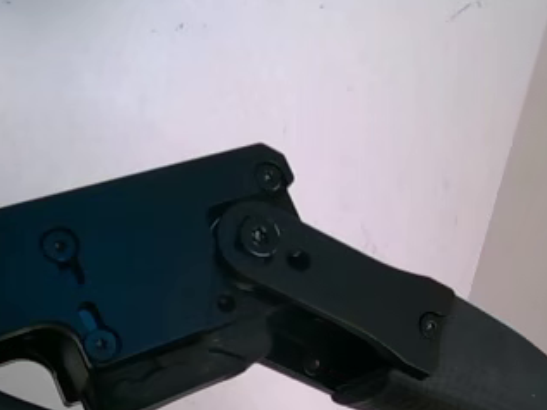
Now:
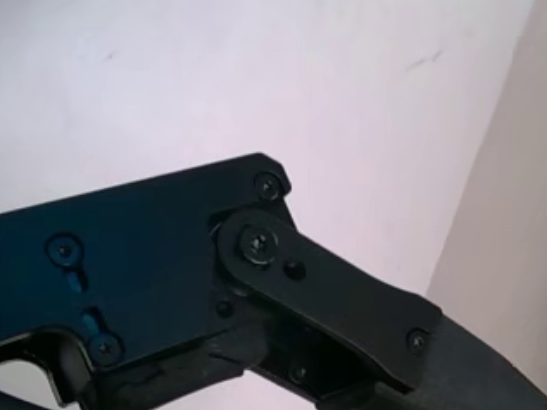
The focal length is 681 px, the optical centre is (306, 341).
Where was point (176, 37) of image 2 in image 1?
[236, 7]
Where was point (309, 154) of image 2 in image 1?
[365, 115]
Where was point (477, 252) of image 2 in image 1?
[527, 200]
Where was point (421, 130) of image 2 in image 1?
[469, 79]
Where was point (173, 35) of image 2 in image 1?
[233, 6]
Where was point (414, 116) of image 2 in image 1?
[462, 65]
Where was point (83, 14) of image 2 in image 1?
out of view
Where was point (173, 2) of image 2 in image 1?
out of view
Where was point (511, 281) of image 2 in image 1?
out of view
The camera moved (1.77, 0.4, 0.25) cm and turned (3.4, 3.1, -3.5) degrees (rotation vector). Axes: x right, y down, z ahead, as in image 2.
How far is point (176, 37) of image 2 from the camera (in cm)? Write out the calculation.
Same point in image 1: (236, 7)
Lens distortion: small
Without the rotation = (236, 7) rotated by (-3.4, -3.1, 3.5) degrees = (220, 49)
Shift in x = 220 − 176 = 44 px
Pixels from centre = 220 − 306 = -86 px
Depth = (focal length × move right − pixels from centre × move ahead) ÷ shift = (681 × 1.77 − (-86) × 0.25) ÷ 44 = (1205.37 − (-21.5)) ÷ 44 = 1226.87 ÷ 44 = 27.9 cm
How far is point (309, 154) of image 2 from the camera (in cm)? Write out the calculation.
Same point in image 1: (365, 115)
Lens distortion: small
Without the rotation = (365, 115) rotated by (-3.4, -3.1, 3.5) degrees = (339, 163)
Shift in x = 339 − 309 = 30 px
Pixels from centre = 339 − 306 = 33 px
Depth = (focal length × move right − pixels from centre × move ahead) ÷ shift = (681 × 1.77 − 33 × 0.25) ÷ 30 = (1205.37 − 8.25) ÷ 30 = 1197.12 ÷ 30 = 39.9 cm
